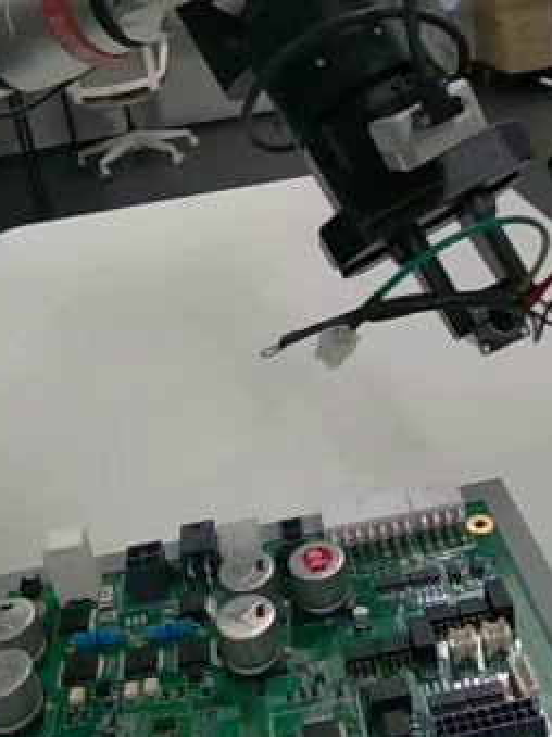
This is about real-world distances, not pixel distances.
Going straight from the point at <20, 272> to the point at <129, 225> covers 18.0 cm.
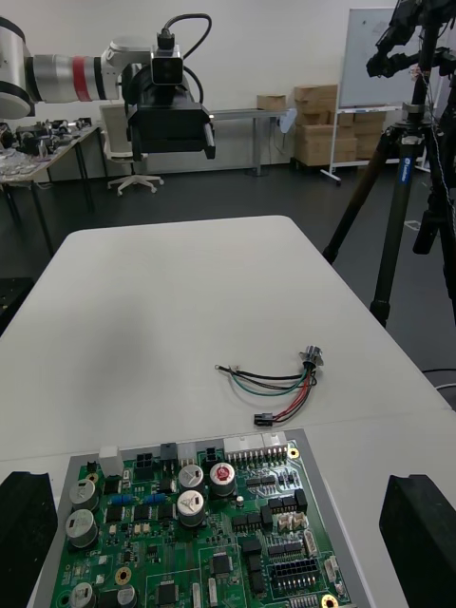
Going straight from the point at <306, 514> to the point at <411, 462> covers 25.5 cm.
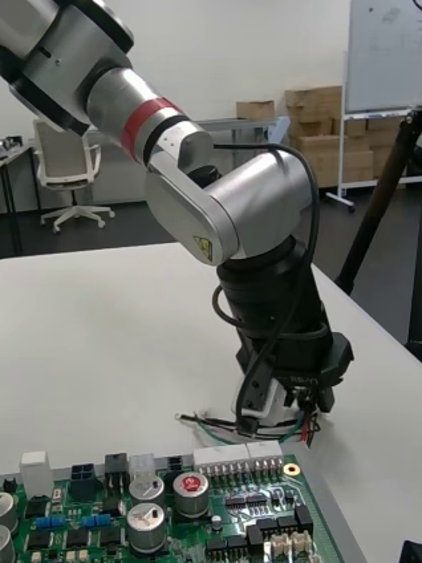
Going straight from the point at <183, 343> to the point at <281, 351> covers 27.1 cm.
